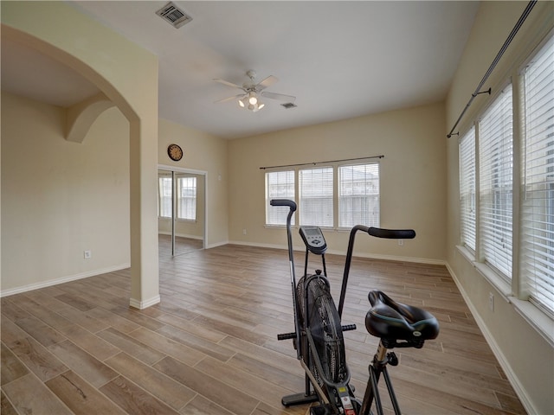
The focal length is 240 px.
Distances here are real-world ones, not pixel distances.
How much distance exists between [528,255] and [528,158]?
59 centimetres

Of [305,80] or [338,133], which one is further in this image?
[338,133]

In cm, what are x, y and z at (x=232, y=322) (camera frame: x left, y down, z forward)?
(44, 113, 231)

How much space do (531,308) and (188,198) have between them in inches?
244

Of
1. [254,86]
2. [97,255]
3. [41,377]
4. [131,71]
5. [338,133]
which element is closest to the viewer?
[41,377]

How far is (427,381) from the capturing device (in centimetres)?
154

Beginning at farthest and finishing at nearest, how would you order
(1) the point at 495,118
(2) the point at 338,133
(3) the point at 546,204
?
(2) the point at 338,133 > (1) the point at 495,118 > (3) the point at 546,204

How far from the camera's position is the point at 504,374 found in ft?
5.20

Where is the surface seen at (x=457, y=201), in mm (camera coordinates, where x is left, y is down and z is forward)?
(-2605, -81, 3396)

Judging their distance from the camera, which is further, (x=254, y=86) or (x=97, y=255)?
(x=97, y=255)

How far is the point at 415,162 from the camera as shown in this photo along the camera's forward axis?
449 centimetres

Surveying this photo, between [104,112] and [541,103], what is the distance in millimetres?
5303

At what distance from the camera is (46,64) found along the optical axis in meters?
2.70

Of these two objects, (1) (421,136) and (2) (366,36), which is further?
(1) (421,136)

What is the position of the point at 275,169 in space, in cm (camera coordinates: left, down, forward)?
(3, -97, 605)

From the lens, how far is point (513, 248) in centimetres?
152

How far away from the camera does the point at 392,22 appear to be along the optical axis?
90.9 inches

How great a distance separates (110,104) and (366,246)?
5.15 m

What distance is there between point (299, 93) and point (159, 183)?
3.71 m

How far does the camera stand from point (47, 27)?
6.25 ft

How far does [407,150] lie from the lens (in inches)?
179

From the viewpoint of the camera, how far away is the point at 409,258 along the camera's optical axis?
454 cm

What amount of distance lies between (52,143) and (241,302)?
3.71 metres
